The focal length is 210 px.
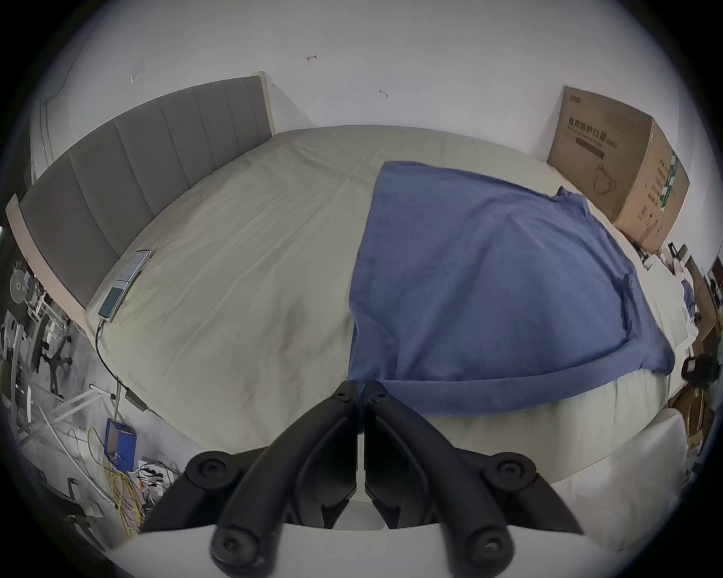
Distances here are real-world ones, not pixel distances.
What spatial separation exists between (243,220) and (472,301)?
355mm

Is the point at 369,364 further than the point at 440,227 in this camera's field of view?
No

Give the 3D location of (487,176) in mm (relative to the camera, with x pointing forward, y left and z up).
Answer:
(381, -281, 253)

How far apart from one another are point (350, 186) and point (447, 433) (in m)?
0.39

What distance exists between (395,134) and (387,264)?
27.90 inches

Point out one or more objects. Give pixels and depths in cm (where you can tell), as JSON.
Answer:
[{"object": "phone", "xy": [125, 283]}, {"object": "shirt", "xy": [488, 282], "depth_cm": 21.1}]

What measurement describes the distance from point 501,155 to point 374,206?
0.69m

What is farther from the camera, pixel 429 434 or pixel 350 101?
pixel 350 101

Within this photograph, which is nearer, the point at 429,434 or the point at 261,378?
the point at 429,434

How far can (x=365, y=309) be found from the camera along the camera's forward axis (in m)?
0.20

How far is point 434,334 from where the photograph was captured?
0.18 m

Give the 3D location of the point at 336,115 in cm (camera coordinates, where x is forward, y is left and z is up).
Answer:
(83.5, 12.9, 87.2)

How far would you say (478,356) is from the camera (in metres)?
0.16

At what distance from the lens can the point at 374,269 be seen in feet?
0.76

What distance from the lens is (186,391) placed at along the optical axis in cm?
14.3

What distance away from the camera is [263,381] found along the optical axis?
15.7 centimetres

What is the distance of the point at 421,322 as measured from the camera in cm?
18.4

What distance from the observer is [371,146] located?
542mm
